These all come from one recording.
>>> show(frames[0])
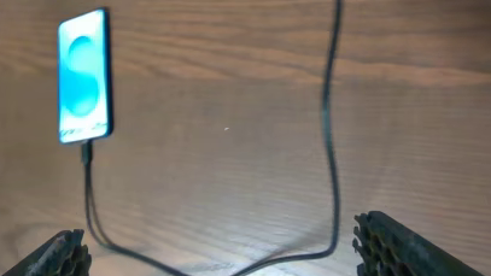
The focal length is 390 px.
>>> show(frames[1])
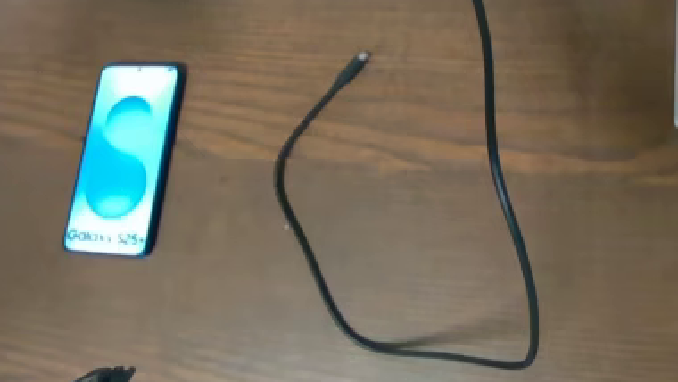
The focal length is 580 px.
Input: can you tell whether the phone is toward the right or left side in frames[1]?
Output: left
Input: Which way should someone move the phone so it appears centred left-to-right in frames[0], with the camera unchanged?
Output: right
